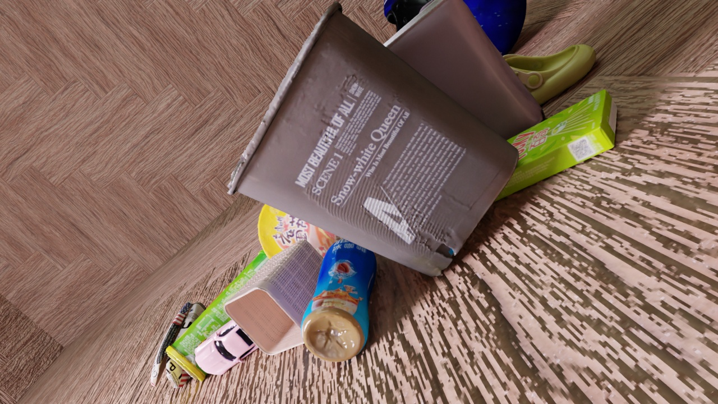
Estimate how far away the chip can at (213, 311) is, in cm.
79.6
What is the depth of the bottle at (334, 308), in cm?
57.7
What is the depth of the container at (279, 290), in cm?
65.2
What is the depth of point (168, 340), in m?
0.81
